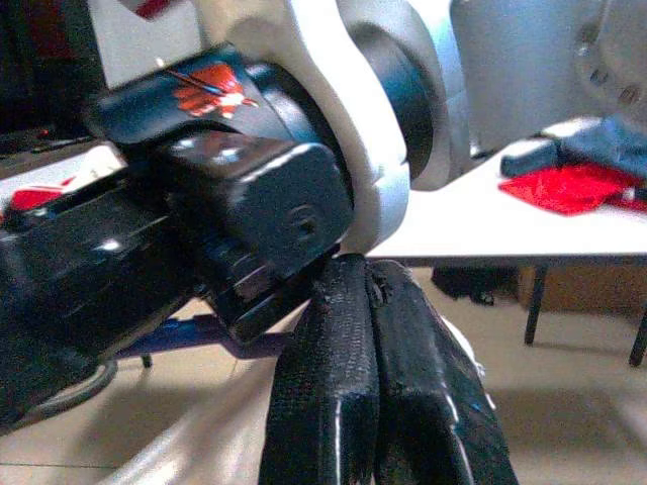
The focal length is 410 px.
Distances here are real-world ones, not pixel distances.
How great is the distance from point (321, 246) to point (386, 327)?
0.81 inches

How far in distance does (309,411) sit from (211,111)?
0.185 feet

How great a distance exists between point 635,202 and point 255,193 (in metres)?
0.696

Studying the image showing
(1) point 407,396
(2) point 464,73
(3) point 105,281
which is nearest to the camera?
(1) point 407,396

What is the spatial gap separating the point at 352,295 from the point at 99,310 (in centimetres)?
4.9

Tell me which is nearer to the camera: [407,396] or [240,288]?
[407,396]

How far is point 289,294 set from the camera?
9.0cm

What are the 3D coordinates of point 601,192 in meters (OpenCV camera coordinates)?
(0.407, -0.076, 0.594)

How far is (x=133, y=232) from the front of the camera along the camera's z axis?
78 millimetres

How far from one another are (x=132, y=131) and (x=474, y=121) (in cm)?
8.6

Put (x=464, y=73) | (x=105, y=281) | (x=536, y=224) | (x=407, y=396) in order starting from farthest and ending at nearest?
(x=536, y=224)
(x=464, y=73)
(x=105, y=281)
(x=407, y=396)

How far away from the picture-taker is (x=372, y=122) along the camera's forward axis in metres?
0.088

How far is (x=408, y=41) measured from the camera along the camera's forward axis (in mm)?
96

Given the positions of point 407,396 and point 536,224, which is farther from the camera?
point 536,224

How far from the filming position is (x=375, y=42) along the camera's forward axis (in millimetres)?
98

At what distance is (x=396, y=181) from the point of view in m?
0.094

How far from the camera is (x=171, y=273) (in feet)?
0.280

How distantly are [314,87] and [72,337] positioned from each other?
0.069 m

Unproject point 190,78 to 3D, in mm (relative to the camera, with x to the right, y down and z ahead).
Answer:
(-26, -33, 80)

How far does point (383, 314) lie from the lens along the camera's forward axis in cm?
6.9

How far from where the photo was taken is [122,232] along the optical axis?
3.06 inches

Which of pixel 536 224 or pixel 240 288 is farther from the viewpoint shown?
pixel 536 224

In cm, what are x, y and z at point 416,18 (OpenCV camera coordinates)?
(2.1, -5.1, 9.2)
